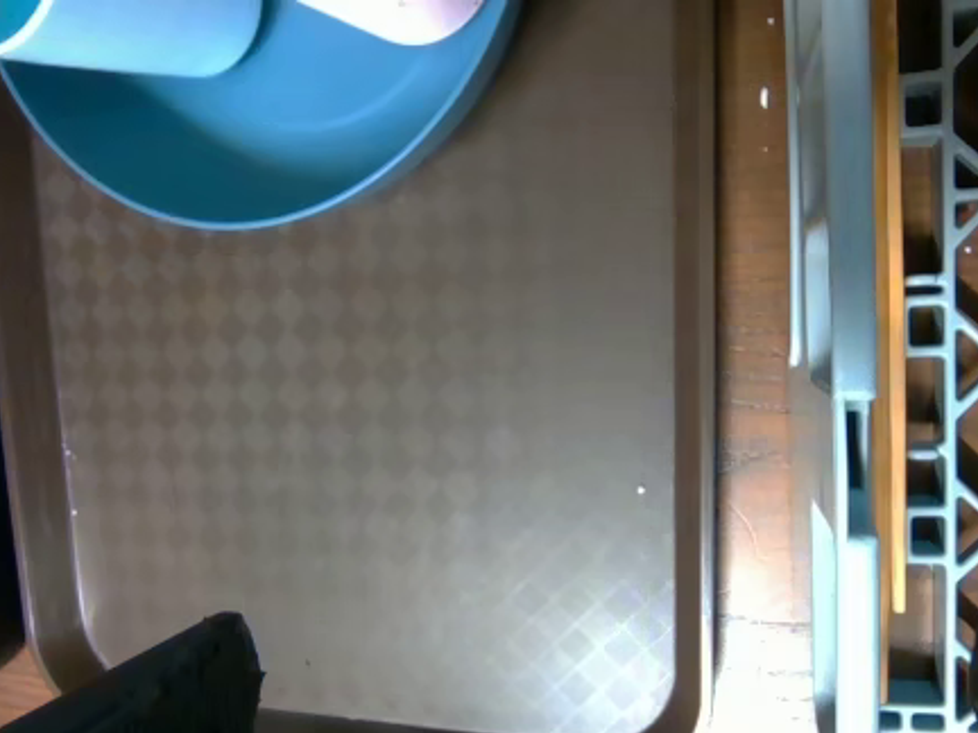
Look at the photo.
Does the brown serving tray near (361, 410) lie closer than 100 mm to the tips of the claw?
No
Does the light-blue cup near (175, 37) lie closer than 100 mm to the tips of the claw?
No
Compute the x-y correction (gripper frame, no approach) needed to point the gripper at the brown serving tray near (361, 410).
94 mm to the left / 51 mm down
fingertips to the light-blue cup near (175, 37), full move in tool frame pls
142 mm to the left / 82 mm up / 199 mm forward
